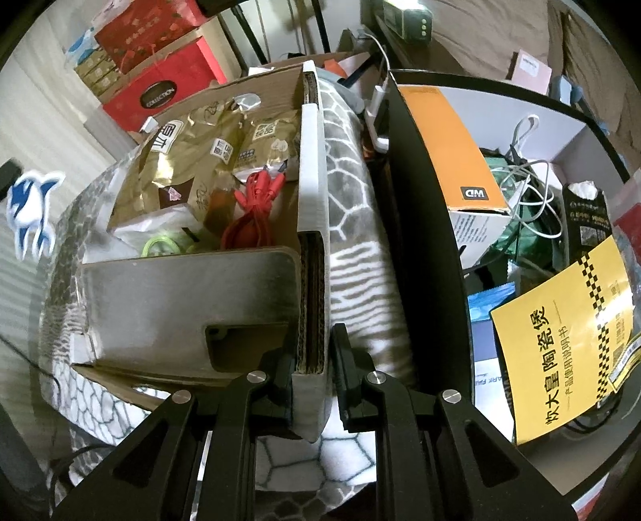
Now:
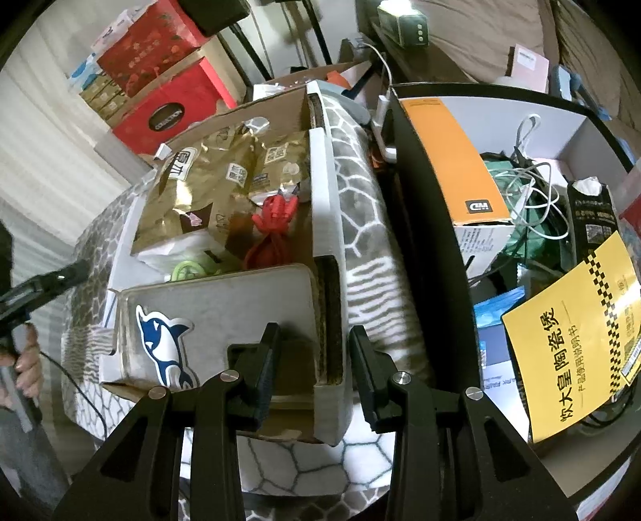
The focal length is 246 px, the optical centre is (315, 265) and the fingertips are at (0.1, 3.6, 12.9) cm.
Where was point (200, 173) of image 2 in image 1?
[184, 147]
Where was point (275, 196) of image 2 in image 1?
[261, 172]
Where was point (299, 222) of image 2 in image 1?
[284, 201]
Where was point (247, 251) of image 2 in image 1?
[226, 228]
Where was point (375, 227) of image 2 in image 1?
[363, 210]
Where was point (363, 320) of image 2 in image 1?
[345, 306]
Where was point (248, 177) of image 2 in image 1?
[234, 154]
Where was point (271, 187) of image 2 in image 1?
[257, 163]
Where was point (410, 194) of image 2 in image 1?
[400, 182]
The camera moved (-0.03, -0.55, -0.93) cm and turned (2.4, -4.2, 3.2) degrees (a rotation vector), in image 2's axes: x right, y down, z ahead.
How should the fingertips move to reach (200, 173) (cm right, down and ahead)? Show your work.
Match in image 1: (184, 147)
Lens distortion: too large to triangulate
Depth ≈ 17.5 cm
Right of the camera ≈ -9.3 cm
Down from the camera ≈ -7.5 cm
From the fingertips = (right, down, depth) − fingertips = (-9.3, -7.5, 17.5) − (0.1, 3.6, 12.9) = (-9.4, -11.1, 4.6) cm
Would the fingertips close on that exact spot? no
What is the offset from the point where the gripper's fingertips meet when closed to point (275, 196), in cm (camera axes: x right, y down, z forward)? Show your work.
Match in image 1: (261, 172)
Lens distortion: small
Corrected for the turn = (261, 172) rotated by (-2.4, 4.2, -3.2) degrees = (276, 187)
Parallax in y = 187 − 196 = -9 px, too small to triangulate
Depth ≈ 17.5 cm
Right of the camera ≈ -2.9 cm
Down from the camera ≈ -5.1 cm
From the fingertips = (right, down, depth) − fingertips = (-2.9, -5.1, 17.5) − (0.1, 3.6, 12.9) = (-3.0, -8.7, 4.6) cm
Would the fingertips close on that exact spot? no
